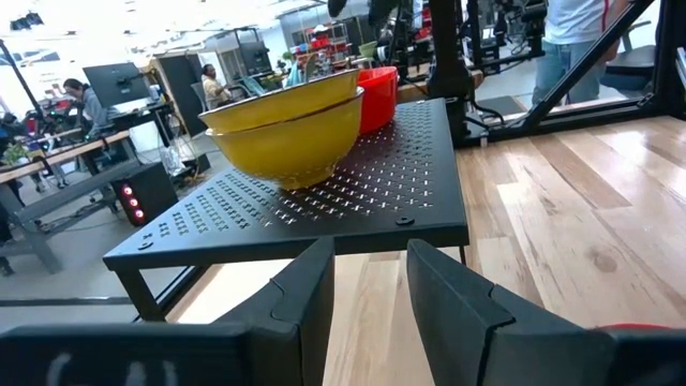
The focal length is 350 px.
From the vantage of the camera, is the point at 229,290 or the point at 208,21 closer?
the point at 229,290

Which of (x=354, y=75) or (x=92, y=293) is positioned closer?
(x=354, y=75)

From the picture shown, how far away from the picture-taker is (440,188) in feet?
0.68

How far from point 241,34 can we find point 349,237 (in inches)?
184.31

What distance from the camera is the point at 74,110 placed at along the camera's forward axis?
10.489 ft

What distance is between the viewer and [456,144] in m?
0.75

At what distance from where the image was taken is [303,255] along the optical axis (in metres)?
0.09

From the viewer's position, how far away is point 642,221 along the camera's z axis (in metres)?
0.37

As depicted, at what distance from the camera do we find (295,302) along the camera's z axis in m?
0.07

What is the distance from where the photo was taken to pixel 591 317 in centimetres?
28.0

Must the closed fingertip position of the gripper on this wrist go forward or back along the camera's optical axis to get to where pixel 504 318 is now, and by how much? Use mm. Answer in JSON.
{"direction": "back", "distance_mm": 49}

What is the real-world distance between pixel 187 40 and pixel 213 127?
4711 millimetres

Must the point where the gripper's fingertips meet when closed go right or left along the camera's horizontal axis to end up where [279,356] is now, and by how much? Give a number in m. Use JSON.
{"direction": "left", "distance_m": 0.019}

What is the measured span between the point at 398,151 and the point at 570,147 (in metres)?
0.49

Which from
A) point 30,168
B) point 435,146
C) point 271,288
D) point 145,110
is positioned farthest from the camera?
point 145,110

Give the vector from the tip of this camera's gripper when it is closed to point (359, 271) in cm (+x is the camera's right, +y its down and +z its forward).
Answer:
(0.6, 6.7, 29.0)

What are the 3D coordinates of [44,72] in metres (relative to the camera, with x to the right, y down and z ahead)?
(-3.348, -1.380, 3.816)

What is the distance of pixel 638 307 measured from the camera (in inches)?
10.98

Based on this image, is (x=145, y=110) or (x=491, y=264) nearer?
(x=491, y=264)

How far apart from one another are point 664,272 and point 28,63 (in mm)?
5280

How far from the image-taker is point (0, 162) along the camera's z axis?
2.49 metres

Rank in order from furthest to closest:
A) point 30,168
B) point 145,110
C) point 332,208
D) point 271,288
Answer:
1. point 145,110
2. point 30,168
3. point 332,208
4. point 271,288

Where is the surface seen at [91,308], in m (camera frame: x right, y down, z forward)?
(-1.751, 0.769, 2.364)

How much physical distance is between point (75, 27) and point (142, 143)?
1561mm

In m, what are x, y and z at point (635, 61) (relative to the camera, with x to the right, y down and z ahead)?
(1.776, -0.829, 2.108)

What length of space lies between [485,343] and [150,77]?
4861mm

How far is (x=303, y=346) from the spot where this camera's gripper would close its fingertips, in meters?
0.05
